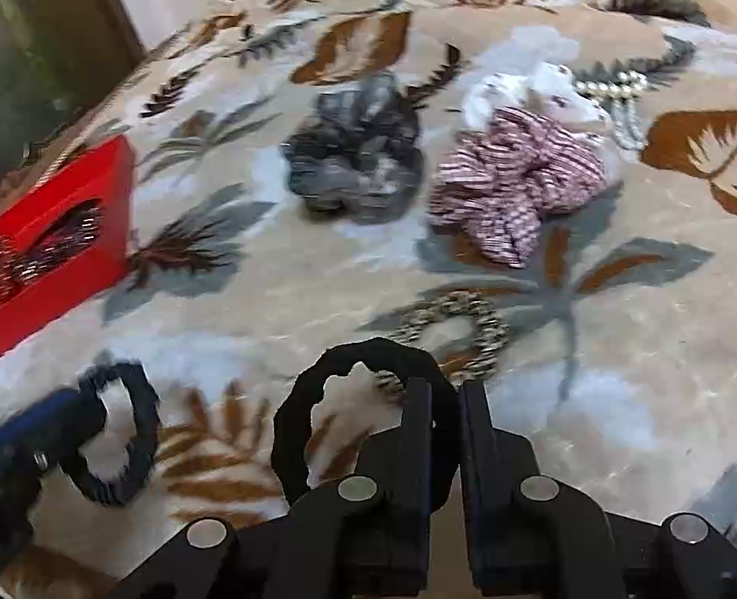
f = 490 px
Operator: Please determine whether the spot at pixel x=57, y=109 is closer to the camera than the spot at pixel x=336, y=295. Reply YES or NO.
Robot: NO
Operator: Distance from the spot at pixel x=697, y=507 to the spot at pixel x=498, y=291? [cm]
Robot: 13.7 cm
Operator: Would the spot at pixel x=270, y=212 be farther from the viewpoint than the spot at pixel x=697, y=507? Reply YES or NO.
Robot: YES
Operator: Can you tell how far the spot at pixel x=636, y=332 is from the camera? [cm]
Robot: 17.5 cm
Operator: closer one? the spot at pixel x=493, y=450 / the spot at pixel x=498, y=291
Robot: The spot at pixel x=493, y=450
